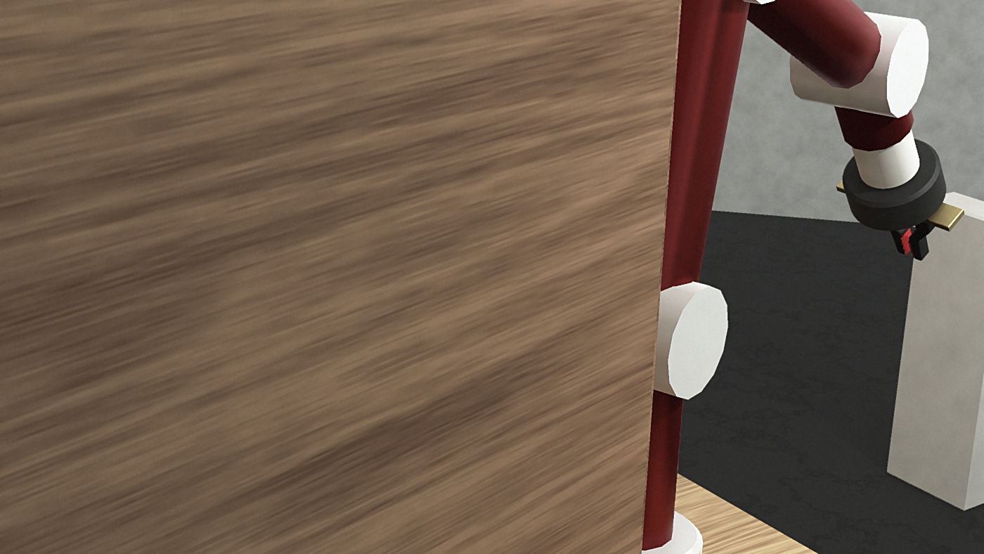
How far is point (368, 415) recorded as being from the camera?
28.70 inches

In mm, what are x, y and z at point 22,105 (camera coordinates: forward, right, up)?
(547, -155, 57)

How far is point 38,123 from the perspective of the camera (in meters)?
0.55

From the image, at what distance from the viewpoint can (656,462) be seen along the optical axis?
3.520 feet

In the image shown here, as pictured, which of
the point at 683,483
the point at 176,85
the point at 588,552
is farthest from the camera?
the point at 683,483

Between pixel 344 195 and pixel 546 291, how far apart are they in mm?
164

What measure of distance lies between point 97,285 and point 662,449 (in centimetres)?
55.4

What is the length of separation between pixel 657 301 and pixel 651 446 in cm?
19.2

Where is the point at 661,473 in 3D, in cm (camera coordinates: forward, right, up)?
(107.8, 11.0, -12.8)

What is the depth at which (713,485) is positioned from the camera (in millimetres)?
2711

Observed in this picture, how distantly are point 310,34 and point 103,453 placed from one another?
0.18 m

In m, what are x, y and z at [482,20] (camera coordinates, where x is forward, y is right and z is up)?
(0.726, -0.004, 0.112)

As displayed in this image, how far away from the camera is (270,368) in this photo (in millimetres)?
672

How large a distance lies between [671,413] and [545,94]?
0.35 m

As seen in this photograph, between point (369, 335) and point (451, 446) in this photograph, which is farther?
point (451, 446)

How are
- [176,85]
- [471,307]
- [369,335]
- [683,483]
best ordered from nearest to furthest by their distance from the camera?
1. [176,85]
2. [369,335]
3. [471,307]
4. [683,483]

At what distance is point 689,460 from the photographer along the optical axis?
2.79 m

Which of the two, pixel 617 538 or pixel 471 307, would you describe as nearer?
pixel 471 307

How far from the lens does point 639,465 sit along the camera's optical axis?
93.0 centimetres

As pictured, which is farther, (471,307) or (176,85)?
(471,307)

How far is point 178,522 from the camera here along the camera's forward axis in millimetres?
651

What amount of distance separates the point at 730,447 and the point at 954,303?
1.561 ft

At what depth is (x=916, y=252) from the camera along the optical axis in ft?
4.61
